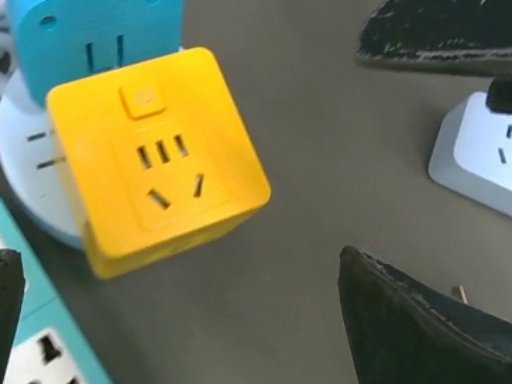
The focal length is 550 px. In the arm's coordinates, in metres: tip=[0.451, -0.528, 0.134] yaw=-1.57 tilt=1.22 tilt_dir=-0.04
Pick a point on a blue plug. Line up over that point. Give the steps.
Blue plug: pixel (85, 17)
Spot straight below the gripper: (153, 314)
Offset right in the picture ~ -0.032 m
Offset up in the picture ~ 0.094 m
Picture right, in the arm's axes = (cos(yaw), sin(yaw)) = (cos(-1.57), sin(-1.57)) = (0.001, -1.000)
Picture up, in the arm's axes = (-sin(yaw), cos(yaw)) = (1.000, 0.001)
Move = offset right * picture right + offset up * picture up = -0.032 * (0.001, -1.000) + 0.094 * (1.000, 0.001) = (0.094, 0.032) m
New position = tip + move = (0.451, -0.528) + (0.094, 0.032) = (0.545, -0.496) m
Distance to move = sqrt(0.094**2 + 0.032**2) = 0.099 m
Lined up before moving (within 0.02 m)? 0.099 >= 0.02, so no
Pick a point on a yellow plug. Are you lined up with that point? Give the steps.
Yellow plug: pixel (162, 170)
Spot straight below the gripper: (153, 314)
Offset right in the picture ~ -0.003 m
Offset up in the picture ~ 0.033 m
Picture right, in the arm's axes = (cos(yaw), sin(yaw)) = (cos(-1.57), sin(-1.57)) = (0.001, -1.000)
Picture up, in the arm's axes = (-sin(yaw), cos(yaw)) = (1.000, 0.001)
Move = offset right * picture right + offset up * picture up = -0.003 * (0.001, -1.000) + 0.033 * (1.000, 0.001) = (0.033, 0.003) m
New position = tip + move = (0.451, -0.528) + (0.033, 0.003) = (0.484, -0.525) m
Distance to move = sqrt(0.033**2 + 0.003**2) = 0.033 m
Lined up (within 0.02 m)? 0.033 >= 0.02, so no
